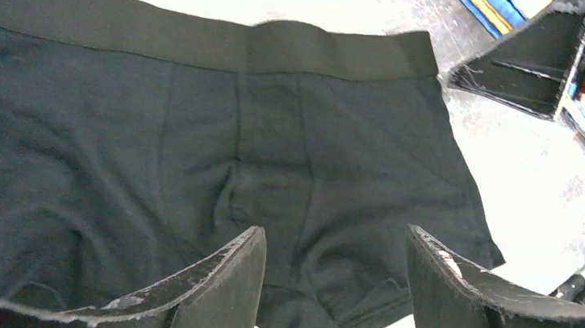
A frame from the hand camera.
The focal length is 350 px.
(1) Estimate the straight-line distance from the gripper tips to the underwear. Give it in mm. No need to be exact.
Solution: 136 mm
